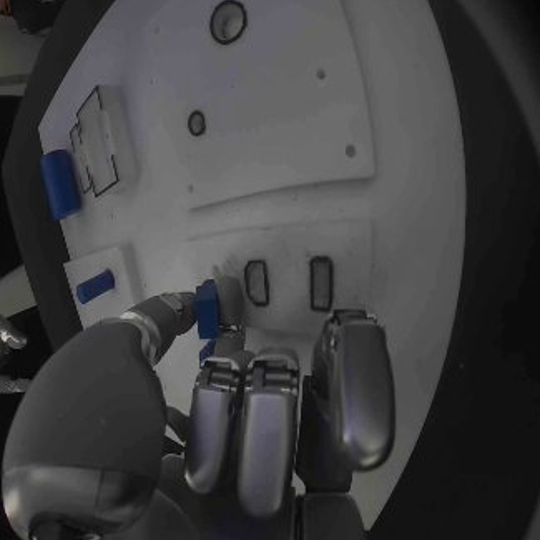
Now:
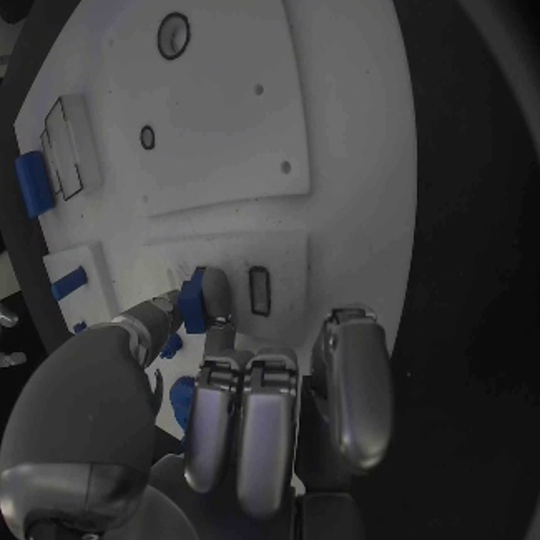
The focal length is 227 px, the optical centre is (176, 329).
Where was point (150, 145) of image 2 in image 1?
[199, 131]
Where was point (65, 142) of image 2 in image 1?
[99, 133]
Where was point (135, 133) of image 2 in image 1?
[182, 120]
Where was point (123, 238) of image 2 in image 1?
[159, 237]
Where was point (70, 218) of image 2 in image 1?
[97, 220]
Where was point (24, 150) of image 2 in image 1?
[48, 150]
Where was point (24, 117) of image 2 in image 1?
[50, 117]
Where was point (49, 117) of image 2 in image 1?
[82, 109]
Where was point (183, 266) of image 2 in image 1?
[232, 261]
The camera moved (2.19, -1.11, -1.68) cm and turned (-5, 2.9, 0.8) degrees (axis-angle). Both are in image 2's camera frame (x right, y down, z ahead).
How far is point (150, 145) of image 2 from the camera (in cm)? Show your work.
Match in image 1: (199, 131)
Lens distortion: too large to triangulate
Depth by eye ≈ 11.8 cm
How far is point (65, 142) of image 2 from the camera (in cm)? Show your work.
Match in image 1: (99, 133)
Lens distortion: too large to triangulate
Depth by eye ≈ 14.9 cm
